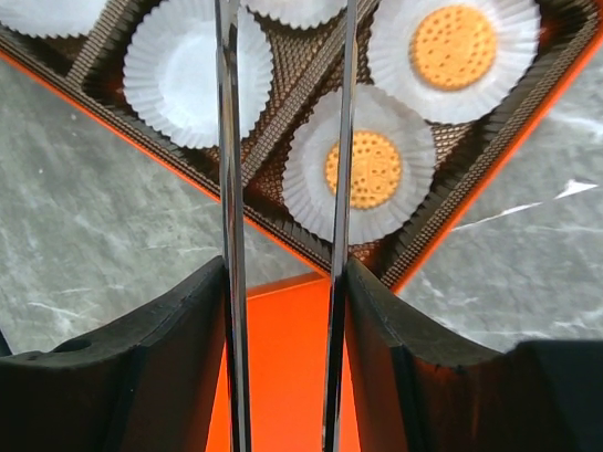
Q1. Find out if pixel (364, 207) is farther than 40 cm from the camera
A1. no

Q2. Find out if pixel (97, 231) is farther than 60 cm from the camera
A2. no

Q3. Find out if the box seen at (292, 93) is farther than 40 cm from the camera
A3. no

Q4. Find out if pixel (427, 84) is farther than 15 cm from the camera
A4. yes

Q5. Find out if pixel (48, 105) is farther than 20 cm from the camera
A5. yes

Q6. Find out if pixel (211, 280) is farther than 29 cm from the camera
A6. no

